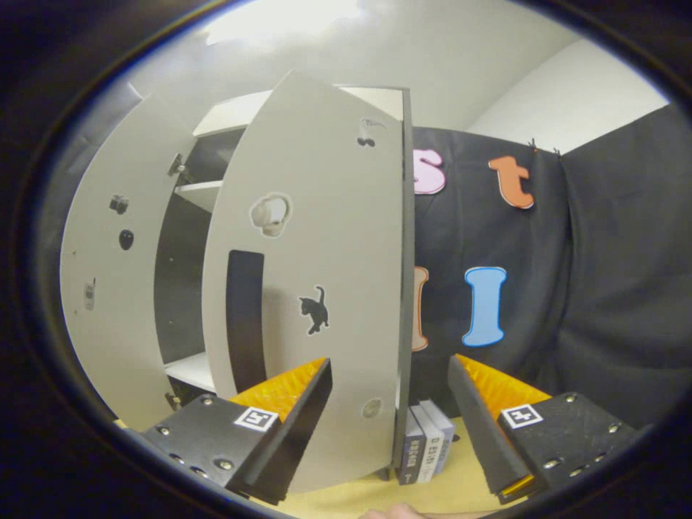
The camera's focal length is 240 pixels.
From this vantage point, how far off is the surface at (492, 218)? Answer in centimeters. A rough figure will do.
67
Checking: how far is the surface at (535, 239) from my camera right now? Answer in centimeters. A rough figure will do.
64
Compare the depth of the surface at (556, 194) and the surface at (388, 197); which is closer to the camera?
surface at (388, 197)
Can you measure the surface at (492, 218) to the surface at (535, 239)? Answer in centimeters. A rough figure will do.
21
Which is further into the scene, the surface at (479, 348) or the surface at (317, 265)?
surface at (479, 348)
